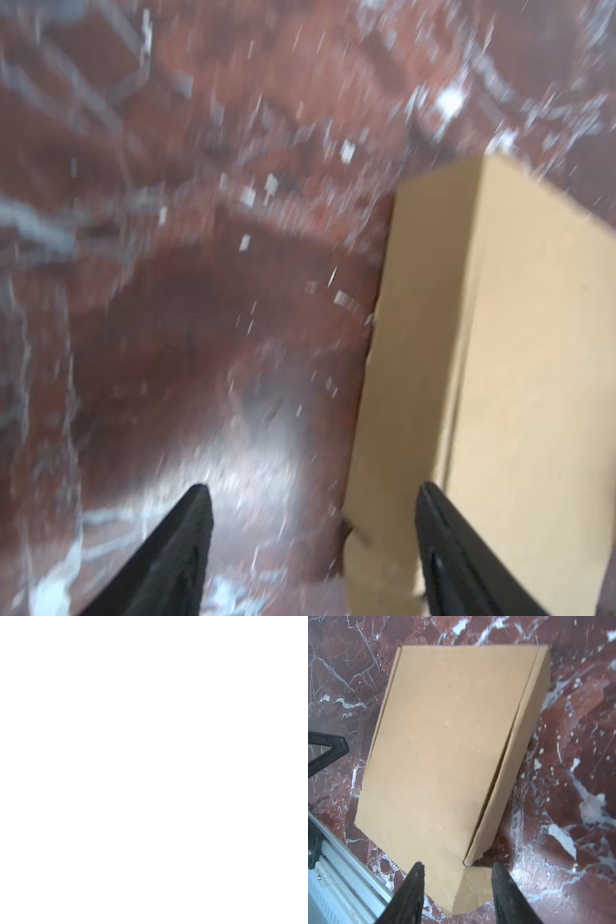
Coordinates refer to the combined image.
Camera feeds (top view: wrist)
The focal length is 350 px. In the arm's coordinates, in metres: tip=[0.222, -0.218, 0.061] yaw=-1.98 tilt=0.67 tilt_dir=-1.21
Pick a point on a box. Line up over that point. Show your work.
Box: at (506, 347)
Where the gripper would land: (245, 438)
Offset right in the image ≈ 0.090 m
Offset up in the image ≈ 0.035 m
Image right, in the arm's axes = (cos(yaw), sin(yaw)) = (cos(-1.98), sin(-1.98)) = (-0.398, -0.917)
Image up, in the arm's axes = (-sin(yaw), cos(yaw)) = (0.917, -0.398)
Move = offset right × image right + offset up × image up = 0.090 × (-0.398, -0.917) + 0.035 × (0.917, -0.398) = (-0.004, -0.096) m
Target = tip + move = (0.222, -0.218) + (-0.004, -0.096) = (0.218, -0.314) m
Distance to move = √((-0.004)² + (-0.096)²) = 0.096 m
Already lined up (within 0.02 m)? 0.096 ≥ 0.02, so no
